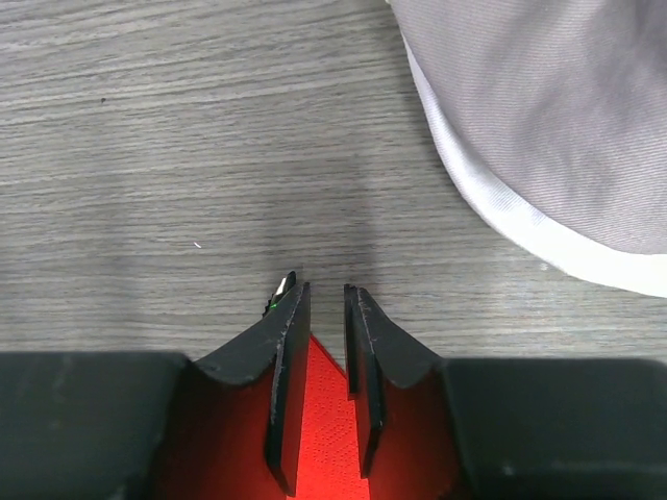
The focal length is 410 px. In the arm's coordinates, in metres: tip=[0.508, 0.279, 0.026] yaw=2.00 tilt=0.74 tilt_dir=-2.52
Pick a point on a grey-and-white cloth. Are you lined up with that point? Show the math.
Grey-and-white cloth: at (541, 125)
Where the gripper would land if lowered straight down: (330, 295)
Gap right in the image: about 0.061 m
Gap up in the image: about 0.057 m
Image right, in the arm's axes = (cos(yaw), sin(yaw)) = (cos(2.00), sin(2.00)) = (-0.416, 0.909)
Image up, in the arm's axes = (-sin(yaw), cos(yaw)) = (-0.909, -0.416)
Move = gap right * image right + gap up * image up = 0.061 * (-0.416, 0.909) + 0.057 * (-0.909, -0.416) = (-0.077, 0.032) m
Target = tip + move = (0.508, 0.279) + (-0.077, 0.032) = (0.431, 0.311) m
Distance to move = sqrt((-0.077)^2 + 0.032^2) = 0.083 m
Lined up (within 0.02 m)? 0.083 >= 0.02, so no
